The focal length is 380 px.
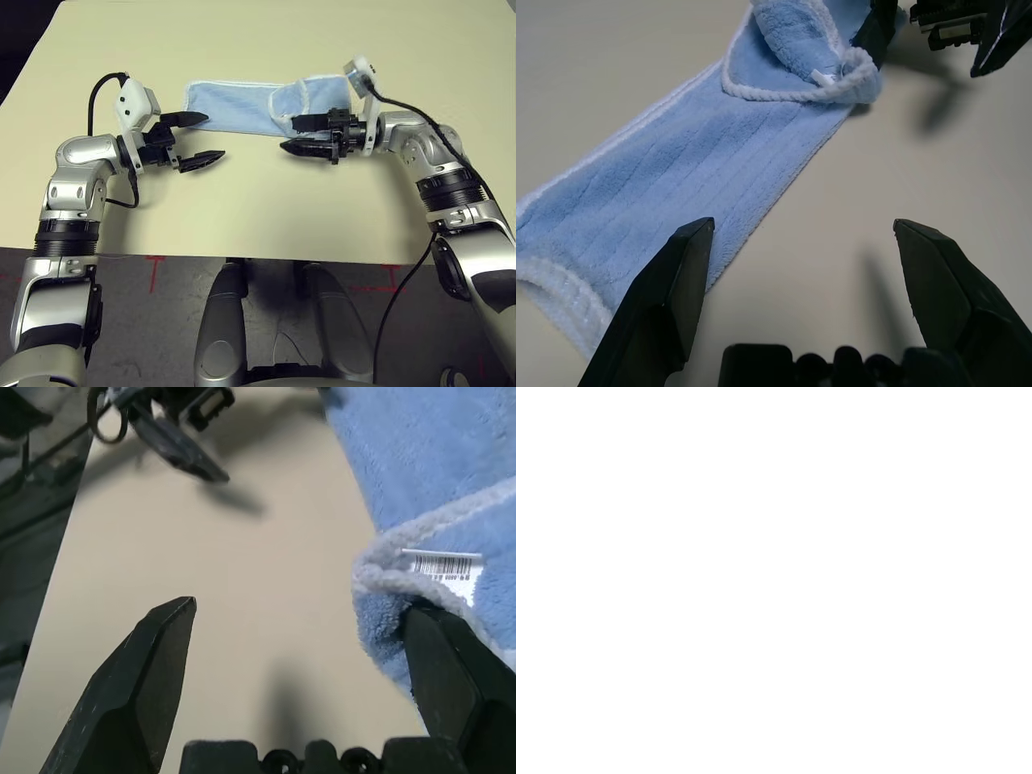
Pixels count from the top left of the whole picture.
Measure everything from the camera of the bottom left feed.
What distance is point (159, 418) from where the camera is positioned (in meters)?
0.207

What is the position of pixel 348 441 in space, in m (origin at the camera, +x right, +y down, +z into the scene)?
(0.049, -0.075, 0.208)

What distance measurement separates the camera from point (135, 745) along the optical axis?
0.258 feet

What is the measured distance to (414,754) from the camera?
60 mm

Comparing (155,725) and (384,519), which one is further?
(384,519)

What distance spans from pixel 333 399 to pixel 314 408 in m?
0.020

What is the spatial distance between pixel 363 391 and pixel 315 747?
215 mm

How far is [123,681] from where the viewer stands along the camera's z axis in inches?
3.08

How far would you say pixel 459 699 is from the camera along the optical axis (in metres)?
0.080

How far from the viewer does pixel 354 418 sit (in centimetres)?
21.3

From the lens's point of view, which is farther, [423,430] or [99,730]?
[423,430]

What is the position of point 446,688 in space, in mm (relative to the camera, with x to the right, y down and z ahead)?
(43, 25, 87)

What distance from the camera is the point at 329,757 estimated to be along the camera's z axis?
0.061 meters

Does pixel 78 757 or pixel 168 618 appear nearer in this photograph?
pixel 78 757

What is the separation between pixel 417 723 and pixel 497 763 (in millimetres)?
45

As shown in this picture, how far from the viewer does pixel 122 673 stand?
80mm

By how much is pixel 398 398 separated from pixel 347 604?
126 millimetres
